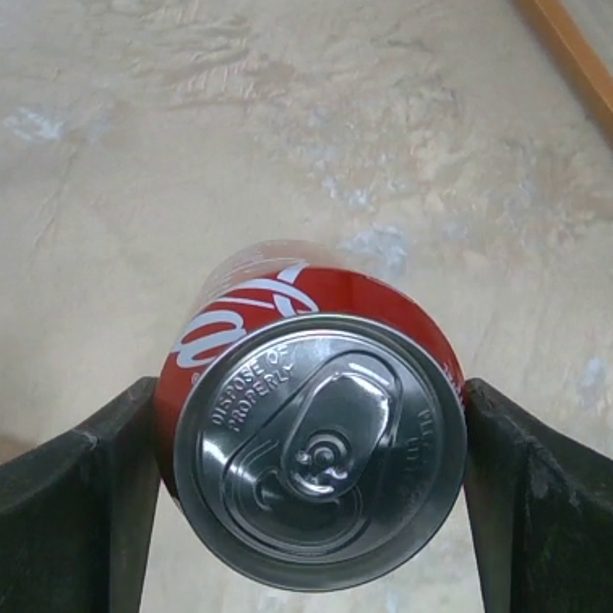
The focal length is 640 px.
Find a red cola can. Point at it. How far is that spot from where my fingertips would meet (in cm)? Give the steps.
Where the fingertips would meet: at (315, 394), depth ≈ 15.0 cm
Red cola can: at (312, 415), depth ≈ 11.6 cm
Ahead = object depth − fingertip depth = 11.6 − 15.0 = -3.4 cm
Right of the fingertips ≈ 0.0 cm
Down from the fingertips ≈ 0.1 cm
Straight-line distance = √(ahead² + right² + down²) = √((-3.4)² + 0.0² + 0.1²) = 3.4 cm
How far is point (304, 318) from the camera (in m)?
0.117
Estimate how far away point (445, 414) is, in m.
0.121
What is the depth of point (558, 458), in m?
0.095
